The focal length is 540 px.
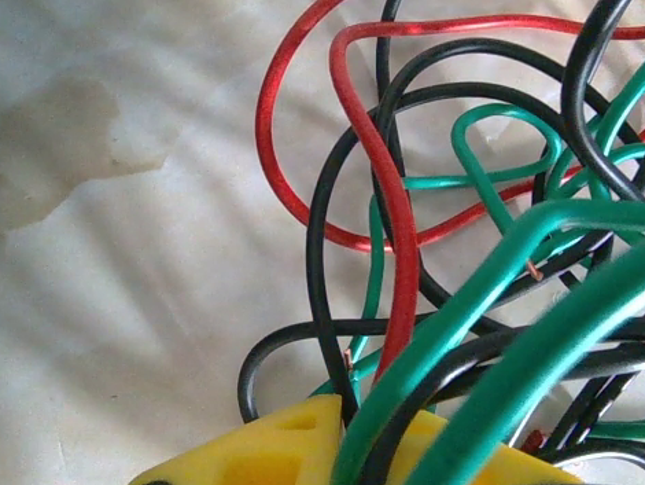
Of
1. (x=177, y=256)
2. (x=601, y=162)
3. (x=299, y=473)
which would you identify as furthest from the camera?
(x=177, y=256)

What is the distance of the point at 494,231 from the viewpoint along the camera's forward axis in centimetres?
13.2

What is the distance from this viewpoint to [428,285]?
0.386 ft

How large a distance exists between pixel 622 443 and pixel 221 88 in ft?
0.409

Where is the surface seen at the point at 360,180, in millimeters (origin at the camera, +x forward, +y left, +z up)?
(128, -9, 15)

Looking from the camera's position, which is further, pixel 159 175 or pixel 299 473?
pixel 159 175

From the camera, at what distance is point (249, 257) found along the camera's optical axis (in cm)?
12.1

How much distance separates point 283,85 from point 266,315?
5.4 cm

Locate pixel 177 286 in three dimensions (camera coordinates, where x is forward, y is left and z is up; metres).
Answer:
(0.118, 0.031, -0.009)

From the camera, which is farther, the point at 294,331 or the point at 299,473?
the point at 294,331

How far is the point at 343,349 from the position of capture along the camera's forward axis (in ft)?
0.375

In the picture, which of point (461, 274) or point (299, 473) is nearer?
point (299, 473)

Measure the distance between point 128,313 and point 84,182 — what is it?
0.030 meters

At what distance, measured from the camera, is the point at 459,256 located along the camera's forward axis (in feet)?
0.425

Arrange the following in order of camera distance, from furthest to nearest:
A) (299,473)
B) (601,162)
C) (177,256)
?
1. (177,256)
2. (601,162)
3. (299,473)

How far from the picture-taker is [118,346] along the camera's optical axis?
0.114m

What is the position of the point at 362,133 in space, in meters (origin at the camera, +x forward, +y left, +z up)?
(0.092, -0.007, 0.019)

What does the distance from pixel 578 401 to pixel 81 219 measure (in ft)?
0.386

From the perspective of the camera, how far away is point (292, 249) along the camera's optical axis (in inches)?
4.86

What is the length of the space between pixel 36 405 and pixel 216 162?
62 mm

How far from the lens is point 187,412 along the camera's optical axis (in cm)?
11.5

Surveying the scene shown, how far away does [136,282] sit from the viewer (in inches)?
4.60

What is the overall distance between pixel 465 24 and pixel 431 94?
2.8 cm
